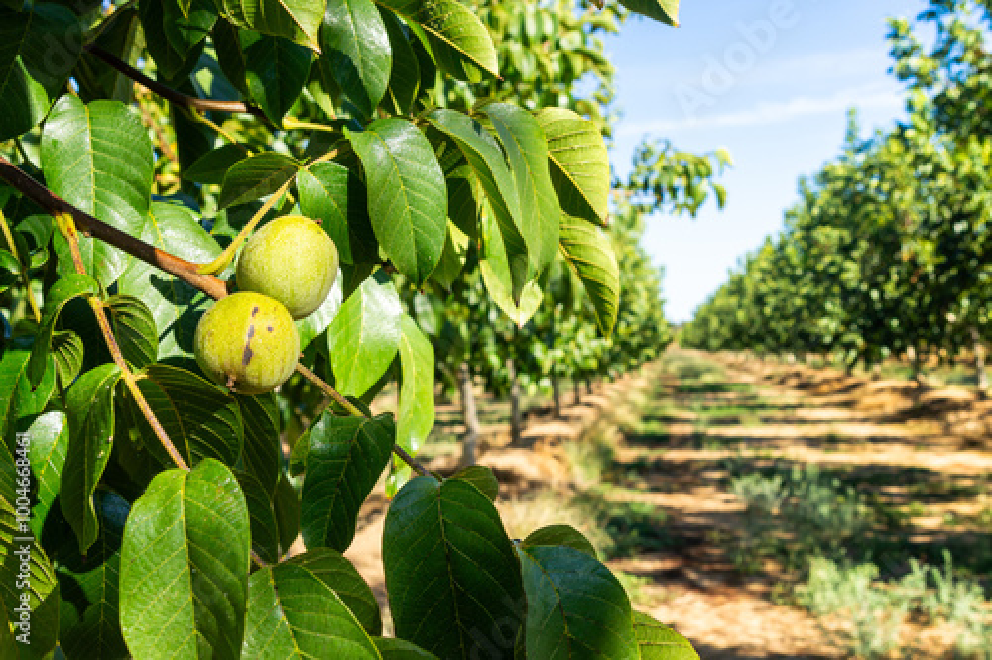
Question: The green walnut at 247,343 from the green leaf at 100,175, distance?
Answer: About 18.7 cm.

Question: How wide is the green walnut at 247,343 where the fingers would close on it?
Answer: About 4.3 cm.

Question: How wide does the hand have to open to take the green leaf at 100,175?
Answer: About 5.9 cm.

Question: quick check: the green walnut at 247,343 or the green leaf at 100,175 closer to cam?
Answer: The green walnut.

